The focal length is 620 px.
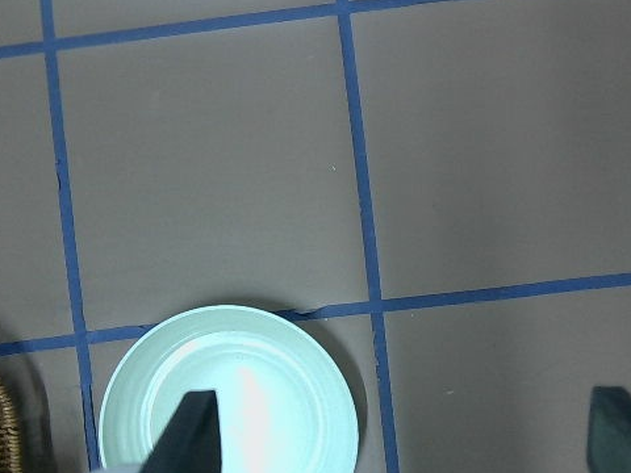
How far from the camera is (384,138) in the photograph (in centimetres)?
48.5

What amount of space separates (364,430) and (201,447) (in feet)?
1.220

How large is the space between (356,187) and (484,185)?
0.100m

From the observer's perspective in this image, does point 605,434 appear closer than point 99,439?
Yes

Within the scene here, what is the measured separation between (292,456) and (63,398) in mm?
191

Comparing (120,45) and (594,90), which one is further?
(120,45)

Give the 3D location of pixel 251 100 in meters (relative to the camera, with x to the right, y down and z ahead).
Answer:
(-0.050, -0.108, 0.497)

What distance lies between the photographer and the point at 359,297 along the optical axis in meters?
0.483

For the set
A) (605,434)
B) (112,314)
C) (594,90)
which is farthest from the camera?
(112,314)

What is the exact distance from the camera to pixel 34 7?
518 millimetres

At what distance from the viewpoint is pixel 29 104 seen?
0.517 meters

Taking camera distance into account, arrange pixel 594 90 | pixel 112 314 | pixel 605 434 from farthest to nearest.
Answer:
pixel 112 314 > pixel 594 90 > pixel 605 434

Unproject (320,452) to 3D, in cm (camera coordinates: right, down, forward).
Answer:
(0.4, 16.8, 47.4)

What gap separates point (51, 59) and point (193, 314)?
0.239 m

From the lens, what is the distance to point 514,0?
47.6 centimetres

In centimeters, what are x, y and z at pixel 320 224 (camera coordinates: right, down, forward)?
(0.4, -1.0, 48.8)

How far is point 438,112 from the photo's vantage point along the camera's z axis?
48.0cm

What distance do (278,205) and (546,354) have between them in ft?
0.789

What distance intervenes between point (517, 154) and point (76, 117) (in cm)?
35.2

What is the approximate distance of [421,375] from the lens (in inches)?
18.74

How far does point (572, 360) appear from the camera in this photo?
1.520 feet

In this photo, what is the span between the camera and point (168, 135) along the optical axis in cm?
50.3
